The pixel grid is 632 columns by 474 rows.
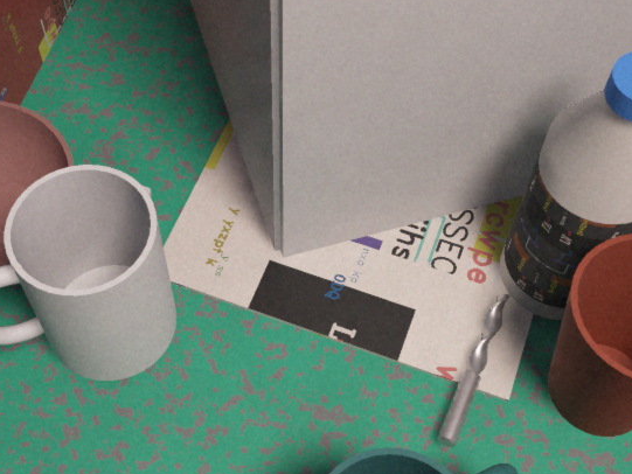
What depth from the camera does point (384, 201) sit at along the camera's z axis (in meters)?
0.567

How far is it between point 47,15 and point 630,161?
38.8 centimetres

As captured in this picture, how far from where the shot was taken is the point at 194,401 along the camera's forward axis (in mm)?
544

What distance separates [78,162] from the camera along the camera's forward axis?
0.620m

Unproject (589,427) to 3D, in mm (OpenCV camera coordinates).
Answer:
(143, 100, 532)

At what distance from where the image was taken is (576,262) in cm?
51.5

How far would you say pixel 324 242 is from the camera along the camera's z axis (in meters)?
0.586

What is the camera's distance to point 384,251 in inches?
23.26

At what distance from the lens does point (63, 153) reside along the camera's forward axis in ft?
1.873

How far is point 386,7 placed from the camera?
425 mm

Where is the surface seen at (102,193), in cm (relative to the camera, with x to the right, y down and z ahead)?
(-11.0, -2.3, 50.9)
